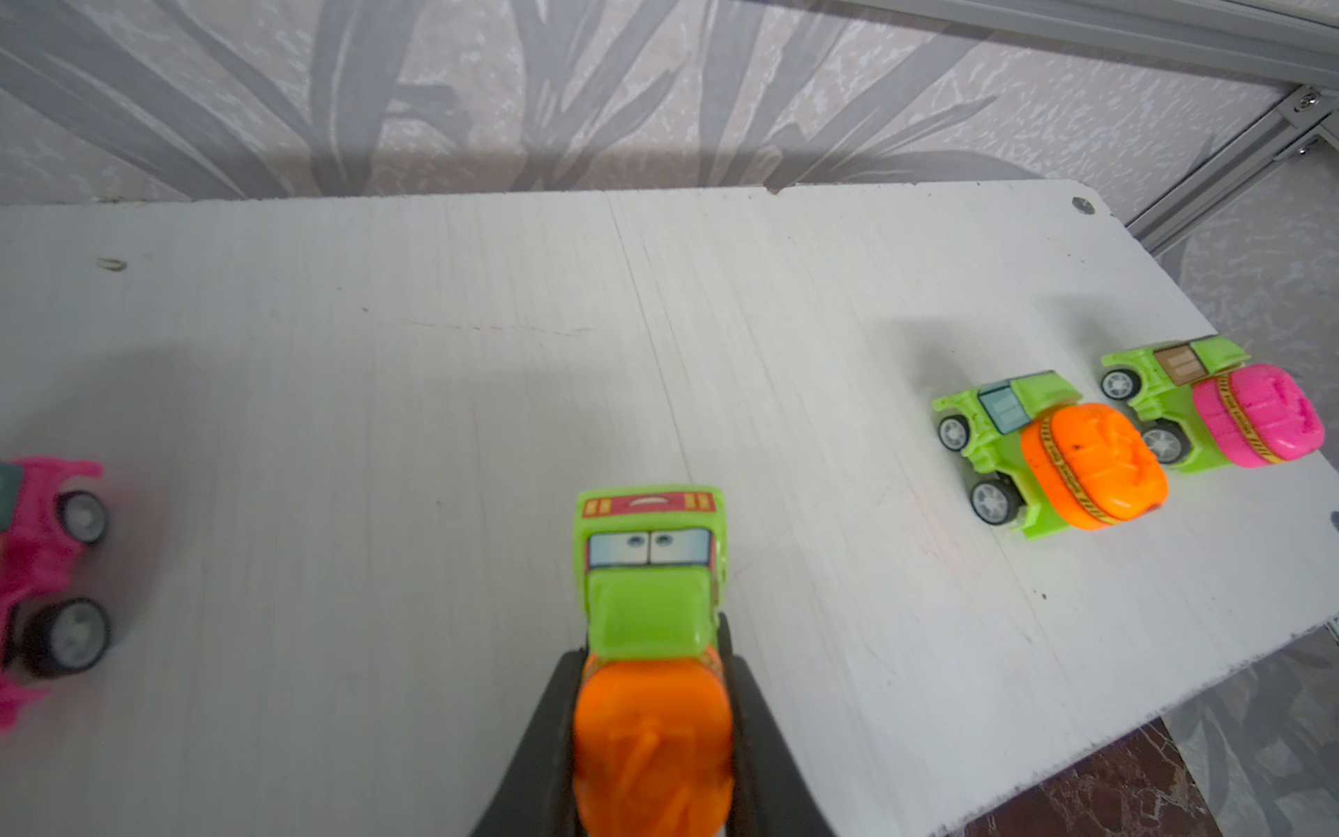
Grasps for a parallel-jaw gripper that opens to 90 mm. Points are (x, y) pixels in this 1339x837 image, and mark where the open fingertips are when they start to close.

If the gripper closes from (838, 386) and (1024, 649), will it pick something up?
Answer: No

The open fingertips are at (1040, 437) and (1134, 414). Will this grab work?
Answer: No

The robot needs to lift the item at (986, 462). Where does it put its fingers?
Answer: [[958, 361], [1065, 594]]

